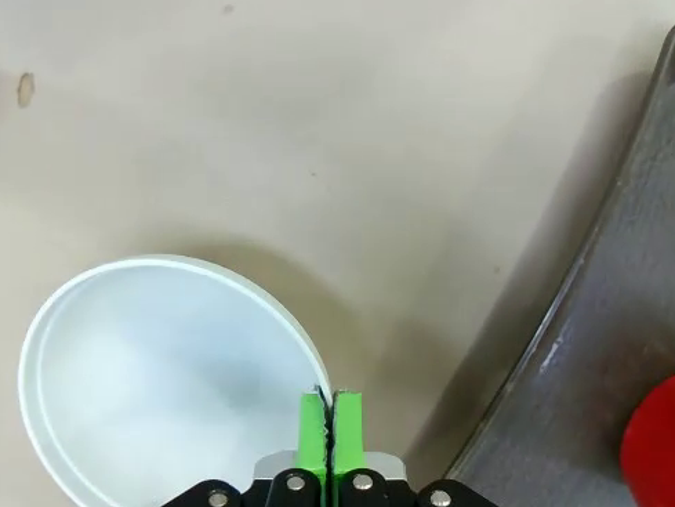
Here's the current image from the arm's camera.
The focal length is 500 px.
I'd like to know which is nearer the camera: the spot at pixel column 60, row 294 or the spot at pixel column 238, row 426. Answer: the spot at pixel column 60, row 294
11 cm: is the spot at pixel column 207, row 408 farther than that from the camera? Answer: yes
Distance of the spot at pixel column 227, row 253 from camera < 40 cm? Answer: yes
The spot at pixel column 178, row 504 and the spot at pixel column 438, row 451: which is further from the camera? Answer: the spot at pixel column 438, row 451
How far off is the spot at pixel column 620, row 216 from the spot at pixel column 60, row 294? Answer: 20.9 cm
Range to the spot at pixel column 620, row 216? Answer: 18.0 cm
